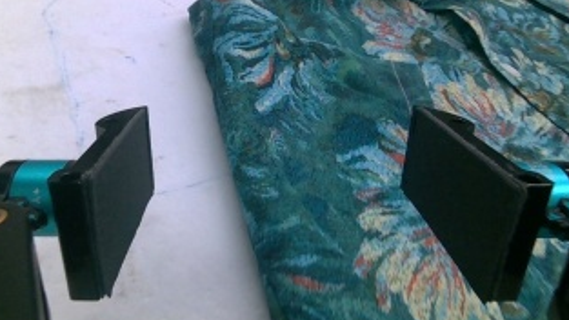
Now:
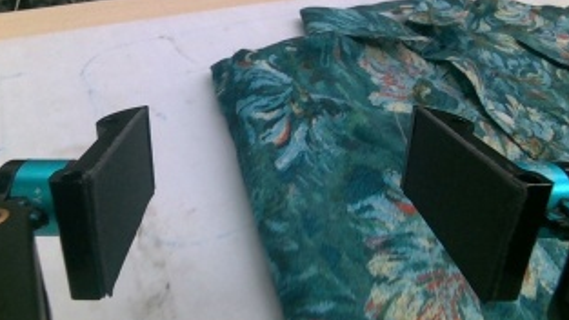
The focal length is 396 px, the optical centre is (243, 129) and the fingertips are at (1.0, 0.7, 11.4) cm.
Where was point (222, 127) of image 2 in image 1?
[198, 70]
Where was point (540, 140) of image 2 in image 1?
[549, 94]
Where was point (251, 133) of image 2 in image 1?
[229, 71]
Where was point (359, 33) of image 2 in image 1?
out of view
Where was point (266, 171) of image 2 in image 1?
[244, 113]
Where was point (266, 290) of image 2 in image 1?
[240, 243]
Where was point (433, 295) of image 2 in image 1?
[431, 251]
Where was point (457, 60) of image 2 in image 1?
[460, 9]
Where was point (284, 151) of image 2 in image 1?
[266, 93]
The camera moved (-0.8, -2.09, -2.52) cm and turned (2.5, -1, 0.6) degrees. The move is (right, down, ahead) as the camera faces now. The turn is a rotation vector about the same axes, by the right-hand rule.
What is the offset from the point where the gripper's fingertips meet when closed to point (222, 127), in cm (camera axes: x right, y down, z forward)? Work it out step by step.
In image 1: (198, 70)
Lens distortion: small
Corrected for the turn = (198, 70) rotated by (-2.5, 1, -0.6) degrees = (205, 88)
Shift in y = 88 − 127 = -39 px
Pixels from centre = 88 − 129 = -41 px
Depth = (focal length × move down − pixels from centre × move ahead) / shift = (396 × (-2.09) − (-41) × (-2.52)) / (-39) = (-827.64 − 103.32) / (-39) = -930.96 / (-39) = 23.9 cm
Right of the camera = (x − centre x) × depth / focal length = (222 − 243) × 23.9 / 396 = -1.3 cm
Down from the camera = (y − centre y) × depth / focal length = (127 − 129) × 23.9 / 396 = -0.1 cm
From the fingertips = (right, down, depth) − fingertips = (-1.3, -0.1, 23.9) − (1.0, 0.7, 11.4) = (-2.3, -0.8, 12.5) cm
Between the fingers? no
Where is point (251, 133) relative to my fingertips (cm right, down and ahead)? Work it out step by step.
In image 1: (229, 71)
Lens distortion: small
Corrected for the turn = (229, 71) rotated by (-2.5, 1, -0.6) degrees = (235, 89)
Shift in y = 89 − 133 = -44 px
Pixels from centre = 89 − 129 = -40 px
Depth = (focal length × move down − pixels from centre × move ahead) / shift = (396 × (-2.09) − (-40) × (-2.52)) / (-44) = (-827.64 − 100.8) / (-44) = -928.44 / (-44) = 21.1 cm
Right of the camera = (x − centre x) × depth / focal length = (251 − 243) × 21.1 / 396 = 0.4 cm
Down from the camera = (y − centre y) × depth / focal length = (133 − 129) × 21.1 / 396 = 0.2 cm
From the fingertips = (right, down, depth) − fingertips = (0.4, 0.2, 21.1) − (1.0, 0.7, 11.4) = (-0.6, -0.5, 9.7) cm
Between the fingers? no
